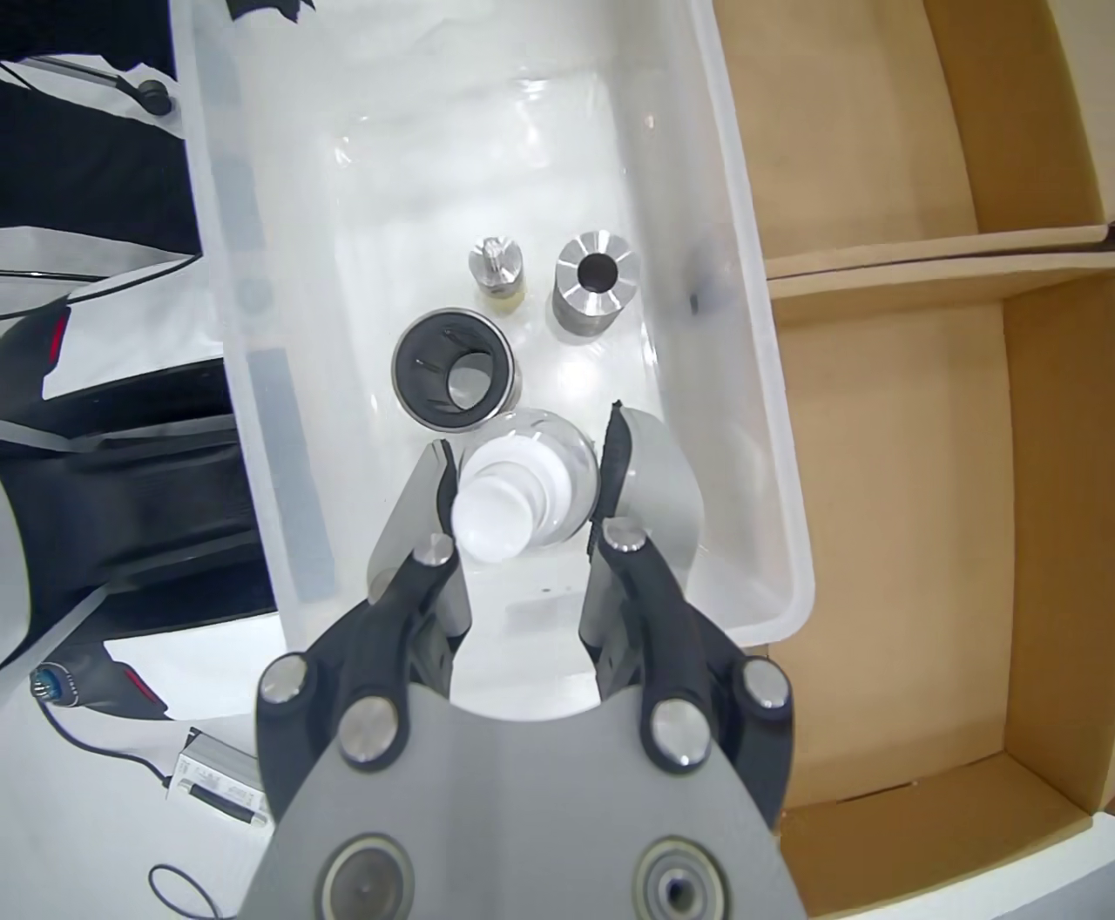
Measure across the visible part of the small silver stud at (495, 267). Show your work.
True size: about 2.4 cm
Edges: (469, 267), (522, 267)
Apparent size = 522 - 469 = 53 px
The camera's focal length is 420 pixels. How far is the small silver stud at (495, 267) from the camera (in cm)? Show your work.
Distance = focal length * true size / apparent size = 420 * 2.4 / 53 = 19.0 cm
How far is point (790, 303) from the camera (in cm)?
18.0
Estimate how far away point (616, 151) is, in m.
0.228
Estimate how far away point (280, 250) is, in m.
0.236
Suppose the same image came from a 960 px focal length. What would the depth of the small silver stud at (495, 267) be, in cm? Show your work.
Distance = focal length * true size / apparent size = 960 * 2.4 / 53 = 43.5 cm
